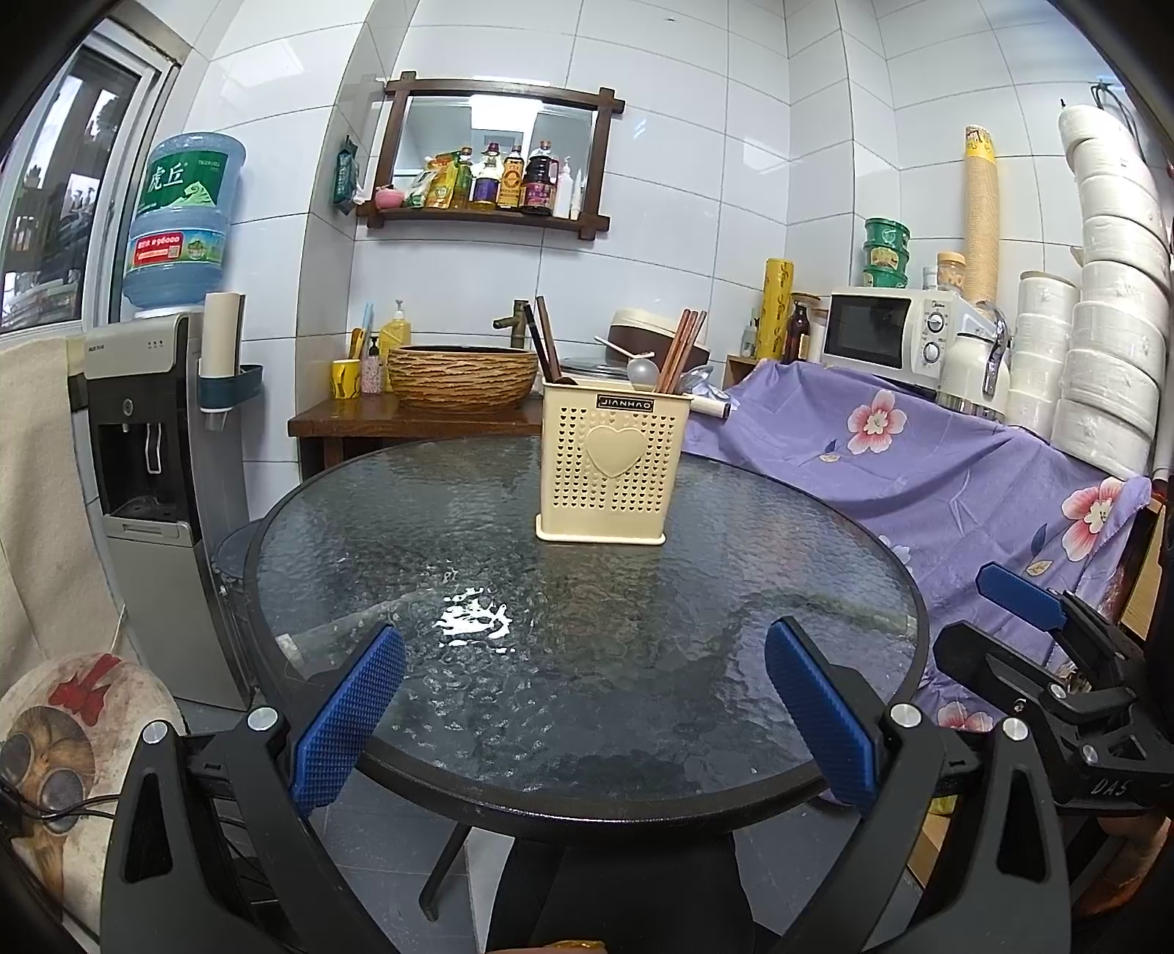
measured depth of the cream perforated utensil holder:
42.0 centimetres.
the cream perforated utensil holder_width:
13.3 centimetres.
distance camera to the purple floral cloth:
61.9 centimetres.
the woven basin observed depth:
93.3 centimetres.
